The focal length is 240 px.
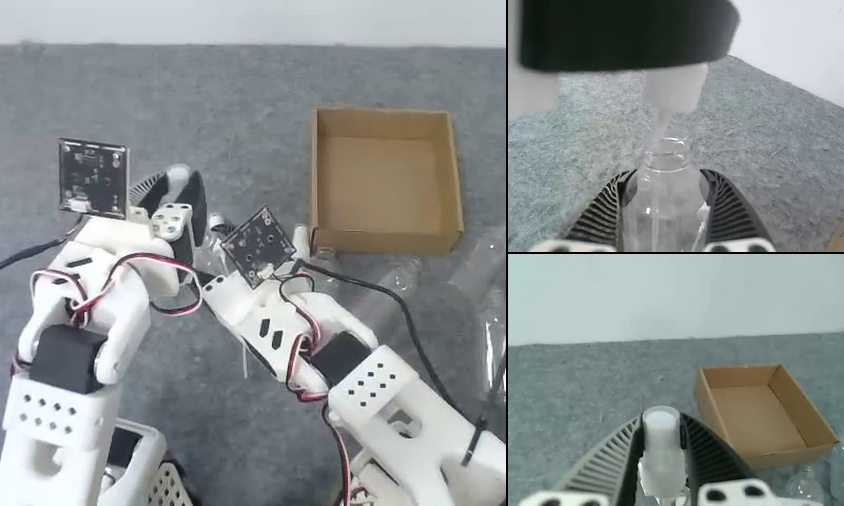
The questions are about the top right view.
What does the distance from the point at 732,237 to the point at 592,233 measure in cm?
4.8

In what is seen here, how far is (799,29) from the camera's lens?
0.385 m

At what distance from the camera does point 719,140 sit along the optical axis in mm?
309

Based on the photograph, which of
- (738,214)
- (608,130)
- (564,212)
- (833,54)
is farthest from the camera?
(833,54)

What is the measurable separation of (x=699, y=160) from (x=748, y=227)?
20.0cm

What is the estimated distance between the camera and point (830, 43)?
1.214 ft

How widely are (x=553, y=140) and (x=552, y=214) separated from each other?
3.63 inches

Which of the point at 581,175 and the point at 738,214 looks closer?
the point at 738,214

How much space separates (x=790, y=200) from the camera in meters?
0.261

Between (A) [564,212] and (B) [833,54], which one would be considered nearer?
(A) [564,212]

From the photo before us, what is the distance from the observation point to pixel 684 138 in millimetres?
303

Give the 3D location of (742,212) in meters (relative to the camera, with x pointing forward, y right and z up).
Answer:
(0.090, 0.024, -0.033)

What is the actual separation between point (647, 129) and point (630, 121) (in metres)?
0.026

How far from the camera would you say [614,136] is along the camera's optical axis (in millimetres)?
292

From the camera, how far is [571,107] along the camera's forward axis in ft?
1.056

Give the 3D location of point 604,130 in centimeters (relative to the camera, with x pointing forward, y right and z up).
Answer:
(29.8, -9.5, -0.5)

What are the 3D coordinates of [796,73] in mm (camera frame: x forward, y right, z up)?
(429, 209, 96)

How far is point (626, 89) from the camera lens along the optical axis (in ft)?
1.170

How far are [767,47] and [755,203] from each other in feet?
0.997

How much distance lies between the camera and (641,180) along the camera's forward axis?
120mm

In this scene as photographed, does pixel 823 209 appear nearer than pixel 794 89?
Yes

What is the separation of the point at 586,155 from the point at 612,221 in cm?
20.0

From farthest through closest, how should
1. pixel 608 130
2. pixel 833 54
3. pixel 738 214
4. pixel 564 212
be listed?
pixel 833 54 → pixel 608 130 → pixel 564 212 → pixel 738 214
